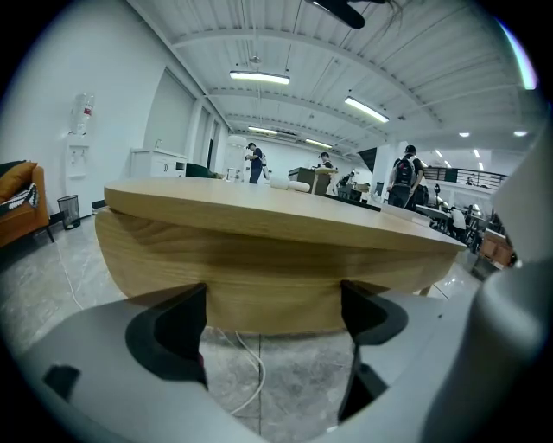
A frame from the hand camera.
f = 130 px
The camera's distance to the spot at (361, 135) comes out to 3.67 m.
The camera's distance to the spot at (184, 132) comes out to 2.58 m.
The camera's distance to the spot at (192, 134) comes out to 2.71 m.
The camera's distance to the spot at (269, 273) comes out to 0.11 m.
The camera's distance to the spot at (352, 238) comes out to 0.07 m.
